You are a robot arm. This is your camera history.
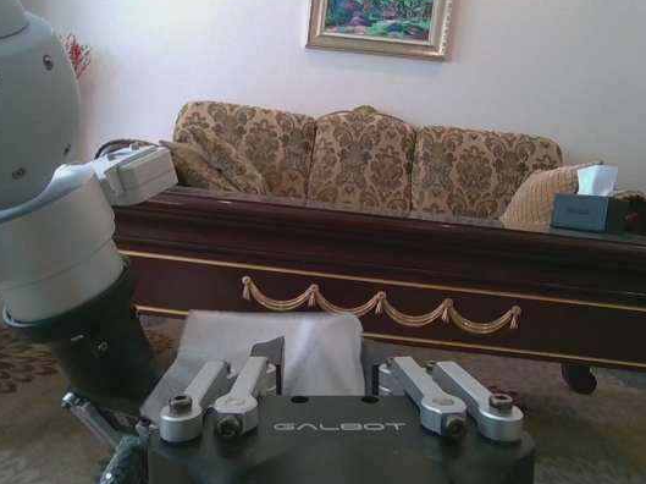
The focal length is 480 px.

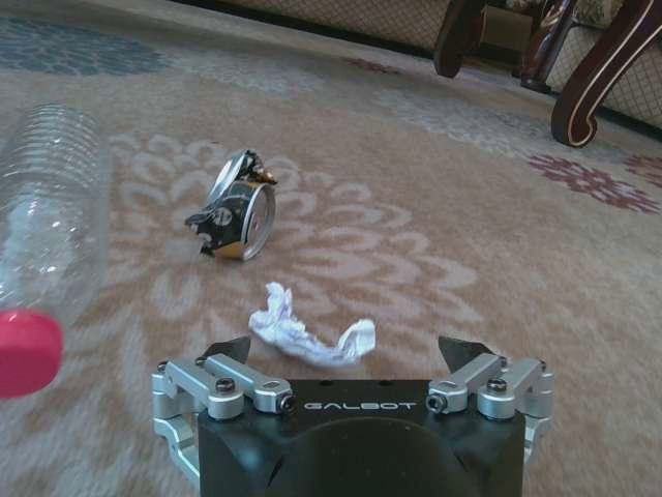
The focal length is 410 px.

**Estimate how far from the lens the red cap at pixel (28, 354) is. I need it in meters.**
Depth: 0.15 meters.

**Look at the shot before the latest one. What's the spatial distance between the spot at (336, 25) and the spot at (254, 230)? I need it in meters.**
2.30 meters

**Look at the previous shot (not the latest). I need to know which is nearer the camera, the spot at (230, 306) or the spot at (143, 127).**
The spot at (230, 306), I think.

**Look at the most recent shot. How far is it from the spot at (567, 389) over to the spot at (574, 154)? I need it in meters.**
About 0.72 meters apart.

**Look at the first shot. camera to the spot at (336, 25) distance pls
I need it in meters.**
It's 2.70 meters away.

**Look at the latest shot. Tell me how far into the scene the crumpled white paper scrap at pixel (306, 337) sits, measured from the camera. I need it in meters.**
About 0.23 meters.

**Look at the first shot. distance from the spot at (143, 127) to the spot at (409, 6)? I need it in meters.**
Looks like 1.67 meters.

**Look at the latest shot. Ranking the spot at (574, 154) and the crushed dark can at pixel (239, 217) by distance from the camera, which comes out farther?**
The more distant is the spot at (574, 154).

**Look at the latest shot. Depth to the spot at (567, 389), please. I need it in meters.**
The camera is 0.25 meters from the spot at (567, 389).

